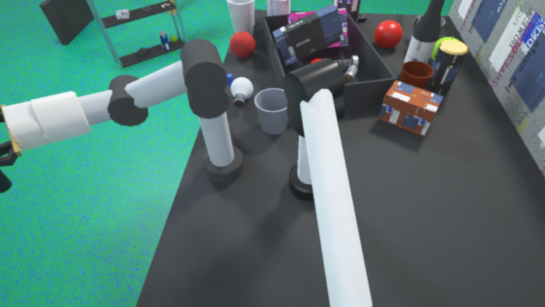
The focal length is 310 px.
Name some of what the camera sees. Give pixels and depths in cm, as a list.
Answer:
- battery [350, 73]: 82.7 cm
- box [410, 107]: 67.6 cm
- cup [416, 71]: 78.1 cm

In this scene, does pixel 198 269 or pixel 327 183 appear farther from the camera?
pixel 198 269

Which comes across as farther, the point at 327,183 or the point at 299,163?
the point at 299,163

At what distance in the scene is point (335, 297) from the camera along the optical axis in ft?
1.095

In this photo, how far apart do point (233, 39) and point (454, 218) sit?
71.7 centimetres

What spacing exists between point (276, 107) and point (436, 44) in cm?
50.7

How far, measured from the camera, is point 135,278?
4.613ft

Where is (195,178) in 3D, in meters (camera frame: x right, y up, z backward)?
(-0.155, -0.052, -0.643)

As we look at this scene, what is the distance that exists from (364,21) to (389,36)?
20.6 cm

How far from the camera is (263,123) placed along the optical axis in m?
0.704

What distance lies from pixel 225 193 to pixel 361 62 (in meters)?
0.566

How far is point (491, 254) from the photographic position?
1.669 ft

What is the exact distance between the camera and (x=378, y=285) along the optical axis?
48.3 cm

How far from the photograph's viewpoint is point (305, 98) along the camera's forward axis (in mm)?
424

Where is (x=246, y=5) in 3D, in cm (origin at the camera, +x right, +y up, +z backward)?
(-7.6, 43.2, -93.6)

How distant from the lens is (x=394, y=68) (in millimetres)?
889

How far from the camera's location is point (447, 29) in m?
1.034
